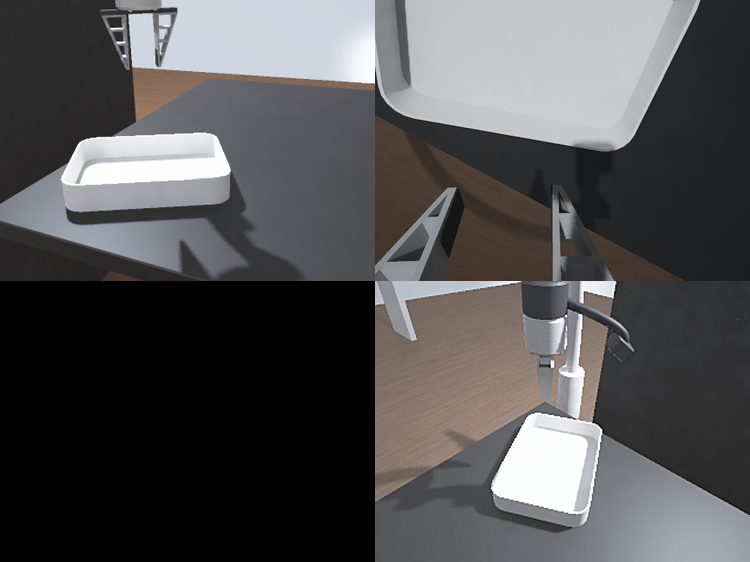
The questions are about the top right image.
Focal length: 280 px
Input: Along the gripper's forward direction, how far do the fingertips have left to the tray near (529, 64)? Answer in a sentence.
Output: In the pointing direction, the distance still to close between the jaws and the tray near (529, 64) is 19.3 centimeters.
